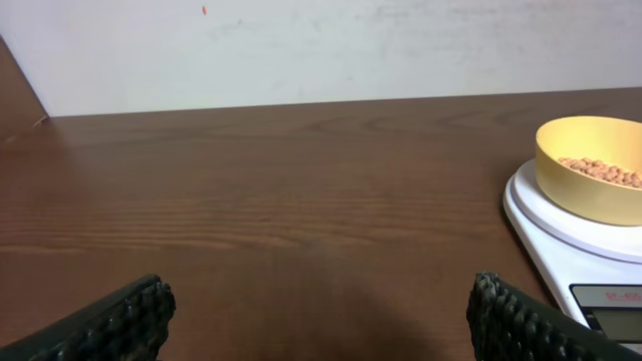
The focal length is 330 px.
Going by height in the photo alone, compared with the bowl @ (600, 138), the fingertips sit lower.
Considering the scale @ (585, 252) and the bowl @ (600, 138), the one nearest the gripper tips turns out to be the scale.
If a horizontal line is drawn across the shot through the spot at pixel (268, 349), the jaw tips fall above it.
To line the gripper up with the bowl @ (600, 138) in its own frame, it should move 26.7 cm to the right and 2.8 cm down.
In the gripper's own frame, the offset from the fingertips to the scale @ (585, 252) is 20.8 cm to the right, 9.1 cm down and 13.4 cm forward.
